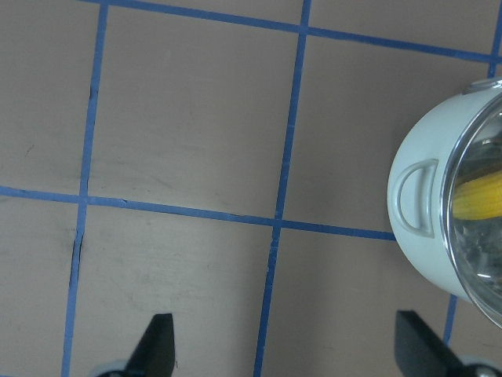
The camera is separated from the corn by 38.0 cm.
You point straight at the corn after moving 22.5 cm to the right and 2.7 cm up.
